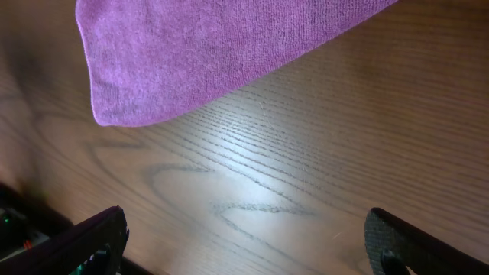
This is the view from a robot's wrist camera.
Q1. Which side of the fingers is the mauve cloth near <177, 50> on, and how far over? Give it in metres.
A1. 0.06 metres to the left.

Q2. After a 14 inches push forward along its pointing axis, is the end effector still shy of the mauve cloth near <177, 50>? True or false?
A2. False.

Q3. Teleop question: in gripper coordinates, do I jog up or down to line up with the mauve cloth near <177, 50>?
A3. Up.

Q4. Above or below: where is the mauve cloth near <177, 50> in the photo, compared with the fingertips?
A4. Above.

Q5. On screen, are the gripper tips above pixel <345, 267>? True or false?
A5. True.

